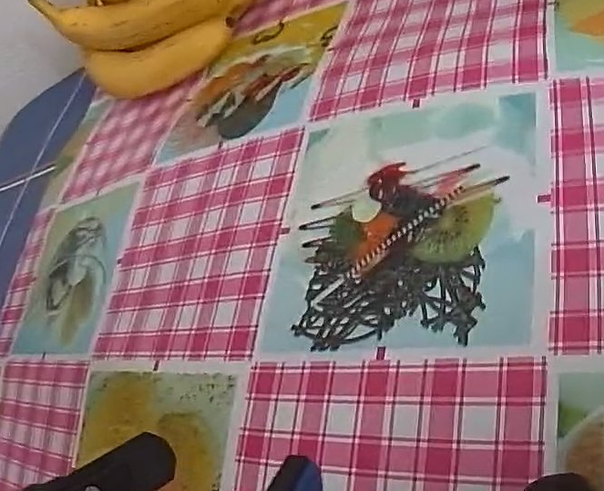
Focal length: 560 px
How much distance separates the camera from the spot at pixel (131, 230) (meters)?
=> 0.343
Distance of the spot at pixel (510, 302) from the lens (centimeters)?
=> 18.4
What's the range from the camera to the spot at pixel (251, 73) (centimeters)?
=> 35.9
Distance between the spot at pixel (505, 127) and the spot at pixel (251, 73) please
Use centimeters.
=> 19.2
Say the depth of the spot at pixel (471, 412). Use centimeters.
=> 17.2
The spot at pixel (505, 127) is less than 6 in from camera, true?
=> No.
